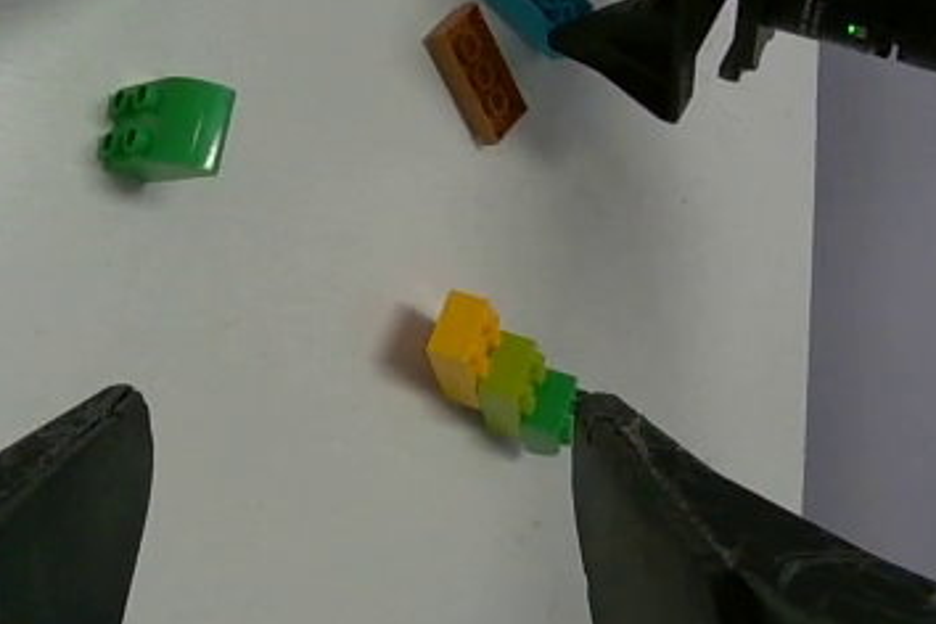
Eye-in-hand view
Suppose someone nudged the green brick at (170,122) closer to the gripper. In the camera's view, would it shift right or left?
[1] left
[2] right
2
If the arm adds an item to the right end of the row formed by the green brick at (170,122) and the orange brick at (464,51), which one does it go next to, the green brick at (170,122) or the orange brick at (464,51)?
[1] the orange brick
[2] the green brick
1
